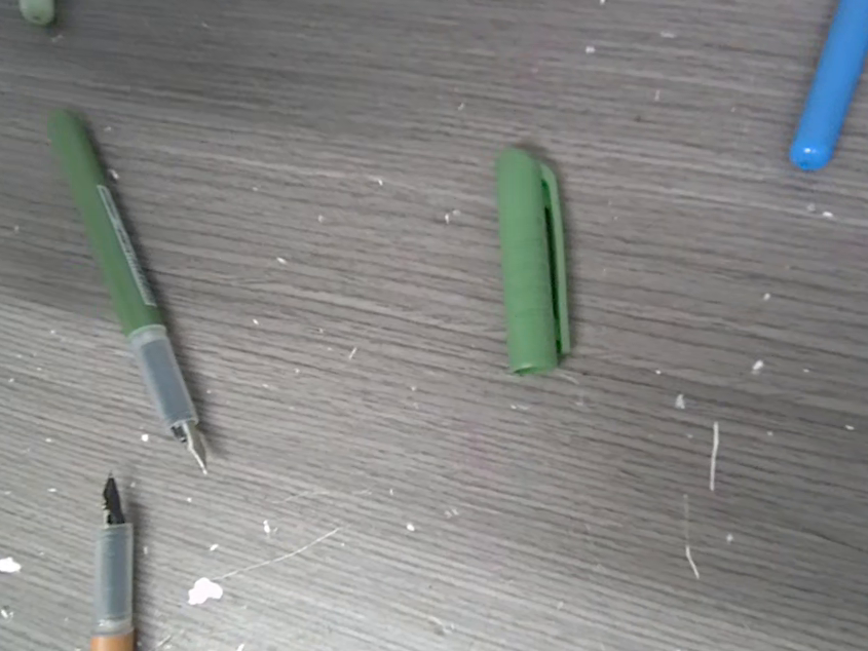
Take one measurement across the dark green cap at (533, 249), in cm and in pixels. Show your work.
Physical size ≈ 5.9 cm
Opposite edges: (527, 149), (542, 373)
Apparent size = √((542 - 527)² + (373 - 149)²) = 225 px
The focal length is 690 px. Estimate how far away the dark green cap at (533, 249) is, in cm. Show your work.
Distance = focal length × physical size / apparent size = 690 × 5.9 / 225 = 18.1 cm
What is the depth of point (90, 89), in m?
0.236
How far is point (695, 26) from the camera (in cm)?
19.3
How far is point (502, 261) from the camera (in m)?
0.193
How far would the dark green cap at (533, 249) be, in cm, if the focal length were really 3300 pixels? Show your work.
Distance = focal length × physical size / apparent size = 3300 × 5.9 / 225 = 86.5 cm
